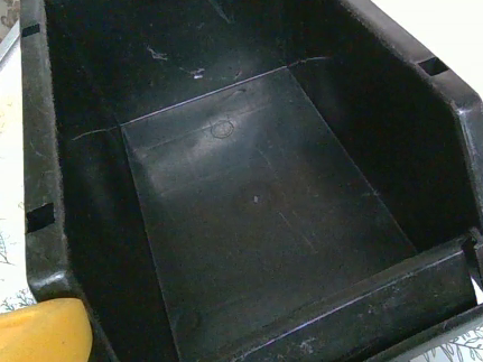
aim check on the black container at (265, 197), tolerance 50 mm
yes

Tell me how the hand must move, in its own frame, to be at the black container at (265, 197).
16 mm to the left, 32 mm down, 101 mm forward

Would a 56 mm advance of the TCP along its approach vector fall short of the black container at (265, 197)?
yes

